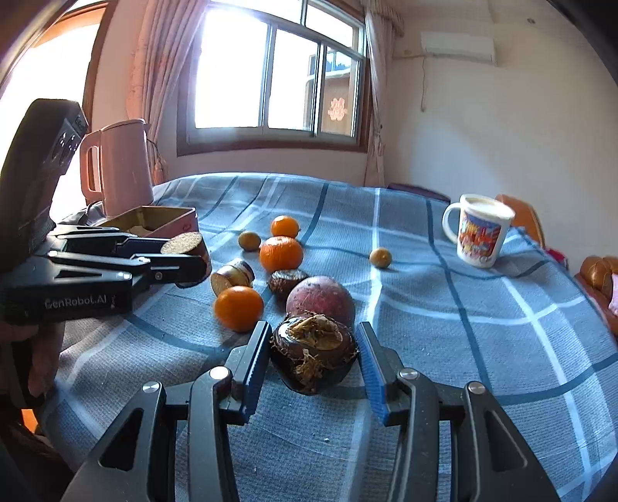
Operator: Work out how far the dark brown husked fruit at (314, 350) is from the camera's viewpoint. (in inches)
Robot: It's roughly 3.9 inches from the lens.
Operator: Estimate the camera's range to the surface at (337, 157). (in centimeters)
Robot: I'd say 192.8 centimeters.
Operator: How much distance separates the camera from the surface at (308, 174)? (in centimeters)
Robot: Depth: 177.5 centimeters.
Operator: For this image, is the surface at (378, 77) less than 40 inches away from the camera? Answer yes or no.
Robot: No.
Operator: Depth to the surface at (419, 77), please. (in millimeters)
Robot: Looks like 1688 millimeters.
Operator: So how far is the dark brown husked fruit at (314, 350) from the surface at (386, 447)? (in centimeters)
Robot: Close to 7.8 centimeters.
